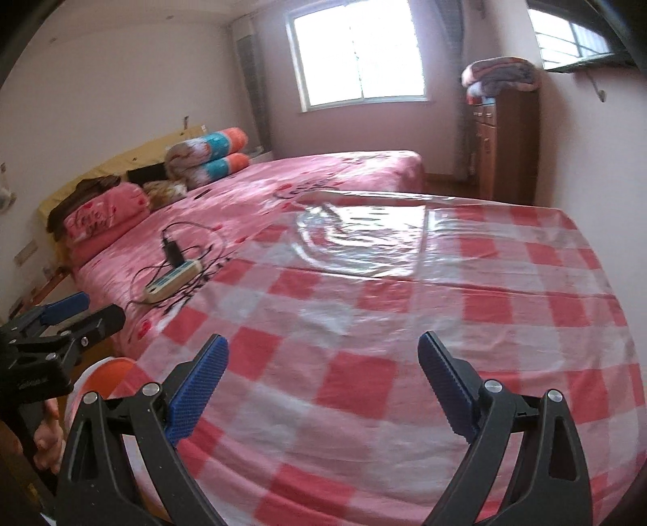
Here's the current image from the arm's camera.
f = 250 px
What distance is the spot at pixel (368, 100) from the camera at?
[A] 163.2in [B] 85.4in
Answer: [B]
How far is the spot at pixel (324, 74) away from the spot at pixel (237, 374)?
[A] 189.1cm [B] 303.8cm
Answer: [B]
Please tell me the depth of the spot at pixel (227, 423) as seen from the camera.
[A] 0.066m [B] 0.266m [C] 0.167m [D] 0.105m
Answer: [C]
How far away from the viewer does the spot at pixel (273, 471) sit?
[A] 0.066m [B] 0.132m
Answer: [B]
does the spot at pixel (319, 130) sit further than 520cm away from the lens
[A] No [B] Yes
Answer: [A]
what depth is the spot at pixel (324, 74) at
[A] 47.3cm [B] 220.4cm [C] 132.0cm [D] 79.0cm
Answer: [B]
